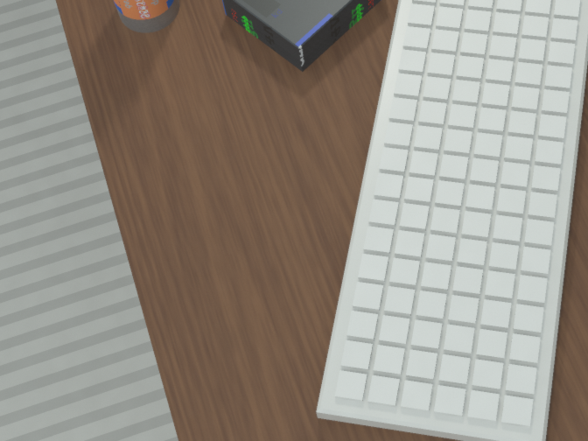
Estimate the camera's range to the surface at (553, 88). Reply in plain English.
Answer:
In camera coordinates, the surface at (553, 88) has a depth of 79.2 centimetres.
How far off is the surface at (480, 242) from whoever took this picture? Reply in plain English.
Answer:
The surface at (480, 242) sits 74.2 centimetres from the camera.
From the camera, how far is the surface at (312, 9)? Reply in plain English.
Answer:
The surface at (312, 9) appears at a camera distance of 82.4 centimetres.
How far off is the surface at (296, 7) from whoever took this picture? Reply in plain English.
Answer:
Looking through the camera, the surface at (296, 7) is about 82.6 centimetres away.
